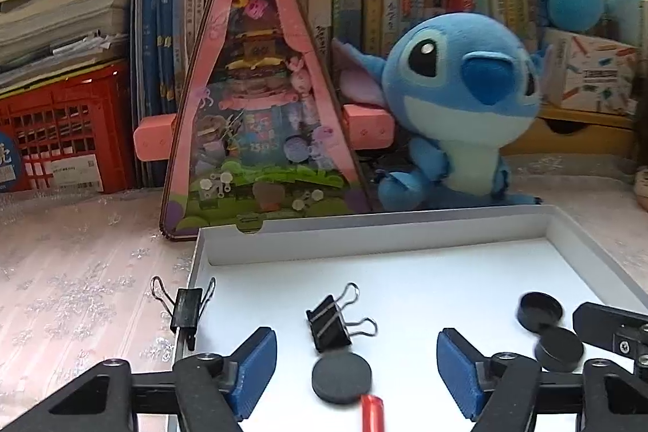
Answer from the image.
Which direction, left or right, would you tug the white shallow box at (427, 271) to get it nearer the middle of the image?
Left
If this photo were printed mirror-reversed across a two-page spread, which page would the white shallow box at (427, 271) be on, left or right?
Left
